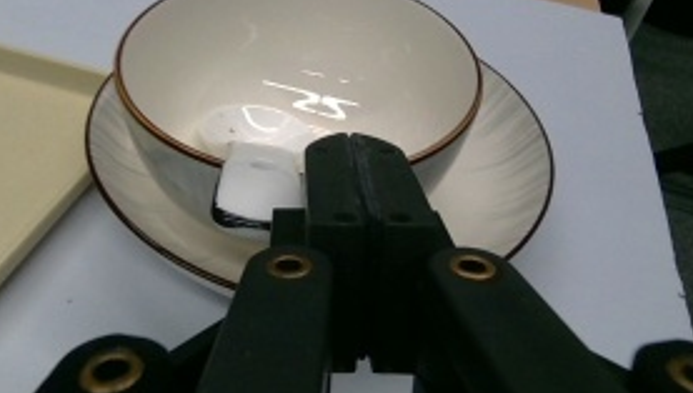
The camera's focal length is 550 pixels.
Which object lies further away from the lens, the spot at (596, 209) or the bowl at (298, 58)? the spot at (596, 209)
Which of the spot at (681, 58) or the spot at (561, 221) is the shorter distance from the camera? the spot at (561, 221)
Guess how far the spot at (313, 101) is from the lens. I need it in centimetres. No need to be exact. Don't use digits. twenty-two centimetres
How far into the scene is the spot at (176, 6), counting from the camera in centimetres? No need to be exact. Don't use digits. eighteen centimetres
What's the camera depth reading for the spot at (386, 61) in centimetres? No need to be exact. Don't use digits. twenty-one centimetres
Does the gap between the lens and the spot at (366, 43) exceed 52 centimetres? no
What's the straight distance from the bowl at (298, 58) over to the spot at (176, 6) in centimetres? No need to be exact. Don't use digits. five centimetres
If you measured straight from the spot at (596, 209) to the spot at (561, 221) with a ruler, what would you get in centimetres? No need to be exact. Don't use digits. two centimetres
